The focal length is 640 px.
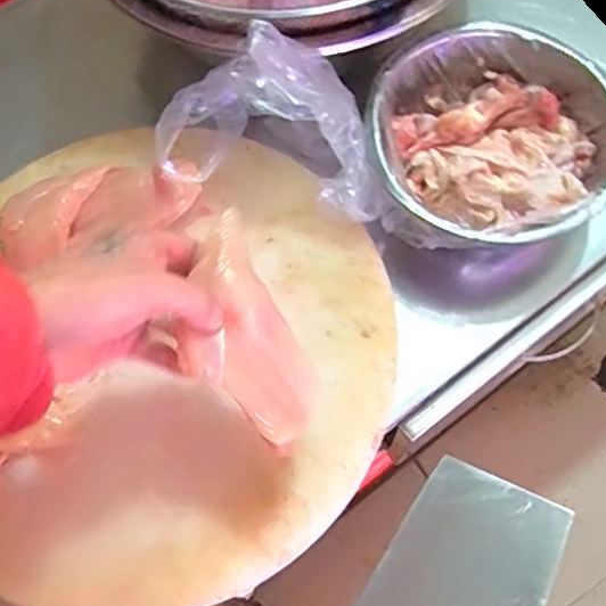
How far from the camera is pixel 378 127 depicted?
52.9 cm

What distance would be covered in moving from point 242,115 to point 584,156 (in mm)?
294

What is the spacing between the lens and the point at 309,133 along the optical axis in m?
0.607

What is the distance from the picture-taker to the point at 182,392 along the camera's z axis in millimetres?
506

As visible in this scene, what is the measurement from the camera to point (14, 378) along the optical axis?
0.312 m

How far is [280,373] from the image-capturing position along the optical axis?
0.399 m

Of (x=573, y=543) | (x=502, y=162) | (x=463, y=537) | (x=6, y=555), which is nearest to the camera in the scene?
(x=463, y=537)

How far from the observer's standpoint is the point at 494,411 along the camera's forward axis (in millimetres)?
1295

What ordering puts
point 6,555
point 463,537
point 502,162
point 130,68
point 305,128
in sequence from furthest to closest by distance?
point 130,68 > point 305,128 > point 502,162 > point 6,555 > point 463,537

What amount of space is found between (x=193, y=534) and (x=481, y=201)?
341 mm

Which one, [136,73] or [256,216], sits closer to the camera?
[256,216]

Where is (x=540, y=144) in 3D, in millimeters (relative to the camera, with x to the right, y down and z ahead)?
(200, -134, 540)

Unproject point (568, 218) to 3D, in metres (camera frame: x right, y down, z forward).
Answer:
(0.203, -0.065, 0.486)

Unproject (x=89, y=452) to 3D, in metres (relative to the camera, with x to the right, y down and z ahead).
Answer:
(-0.163, 0.114, 0.490)

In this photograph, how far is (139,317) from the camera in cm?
35.5

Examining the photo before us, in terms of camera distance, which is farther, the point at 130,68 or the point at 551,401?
the point at 551,401

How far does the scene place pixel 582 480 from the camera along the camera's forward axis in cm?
123.7

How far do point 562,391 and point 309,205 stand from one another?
0.941 meters

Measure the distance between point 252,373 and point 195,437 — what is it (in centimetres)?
12.7

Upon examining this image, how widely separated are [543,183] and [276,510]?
332 mm

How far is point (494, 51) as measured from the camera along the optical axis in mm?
562

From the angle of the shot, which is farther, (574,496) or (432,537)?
(574,496)

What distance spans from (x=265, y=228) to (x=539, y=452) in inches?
36.71
